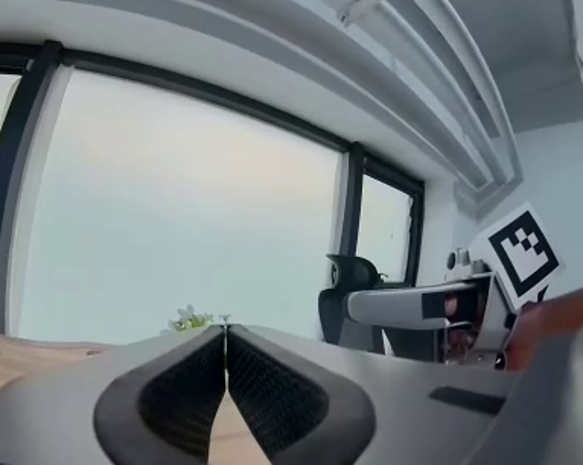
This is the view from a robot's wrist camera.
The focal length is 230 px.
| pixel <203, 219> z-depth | 37.1 in. |
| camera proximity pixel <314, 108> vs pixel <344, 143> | Pixel <314, 108>. |
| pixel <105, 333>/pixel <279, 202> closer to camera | Pixel <105, 333>. |
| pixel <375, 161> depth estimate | 59.6 in. |
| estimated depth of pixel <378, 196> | 63.5 in. |
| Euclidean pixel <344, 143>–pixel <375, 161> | 10.8 in. |
